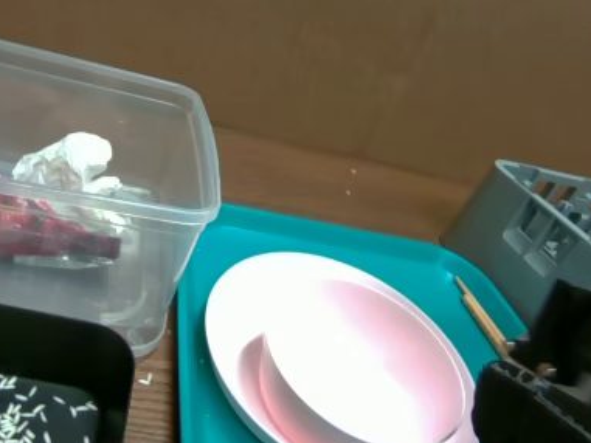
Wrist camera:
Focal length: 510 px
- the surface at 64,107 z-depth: 36.9 centimeters
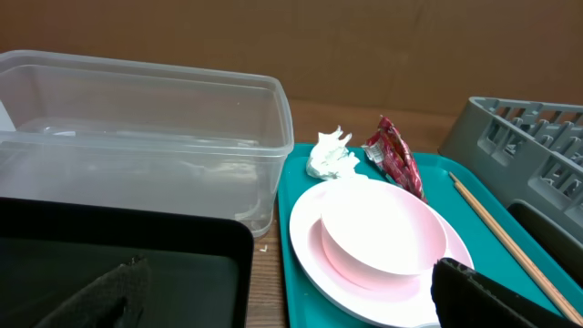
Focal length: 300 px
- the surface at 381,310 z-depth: 24.2 centimeters
